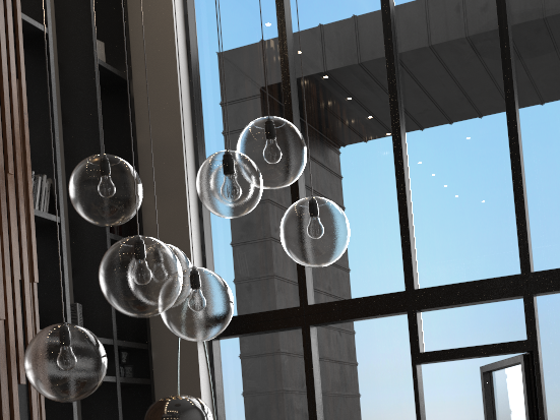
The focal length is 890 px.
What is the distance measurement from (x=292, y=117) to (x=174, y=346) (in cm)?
200

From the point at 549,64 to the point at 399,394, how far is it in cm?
257

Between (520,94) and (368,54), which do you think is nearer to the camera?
(520,94)

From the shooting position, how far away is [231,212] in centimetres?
256

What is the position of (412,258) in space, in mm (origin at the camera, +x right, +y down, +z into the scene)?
(962, 345, 6530)

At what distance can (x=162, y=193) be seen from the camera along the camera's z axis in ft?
24.3

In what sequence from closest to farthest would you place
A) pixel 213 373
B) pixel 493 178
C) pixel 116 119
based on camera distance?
pixel 493 178 → pixel 213 373 → pixel 116 119

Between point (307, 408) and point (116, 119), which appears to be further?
point (116, 119)

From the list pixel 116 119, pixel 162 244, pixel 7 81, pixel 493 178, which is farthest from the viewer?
pixel 116 119

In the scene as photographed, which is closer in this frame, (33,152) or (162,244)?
(162,244)

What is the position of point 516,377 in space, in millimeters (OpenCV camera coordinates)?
(1718, 1190, 6278)

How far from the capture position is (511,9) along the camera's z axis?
22.0 feet

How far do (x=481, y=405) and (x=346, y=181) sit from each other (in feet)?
58.4

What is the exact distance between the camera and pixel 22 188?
5983mm

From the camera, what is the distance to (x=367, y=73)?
7.12 meters

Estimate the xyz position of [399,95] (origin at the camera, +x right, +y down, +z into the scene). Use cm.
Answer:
(90, -84, 691)

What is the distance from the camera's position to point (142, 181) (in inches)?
296

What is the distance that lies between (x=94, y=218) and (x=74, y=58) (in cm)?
457

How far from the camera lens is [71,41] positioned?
745 cm

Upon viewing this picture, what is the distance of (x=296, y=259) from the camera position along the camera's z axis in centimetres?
304

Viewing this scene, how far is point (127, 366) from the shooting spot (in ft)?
23.0

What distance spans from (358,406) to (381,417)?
8.1 inches

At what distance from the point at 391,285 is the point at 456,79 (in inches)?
61.7
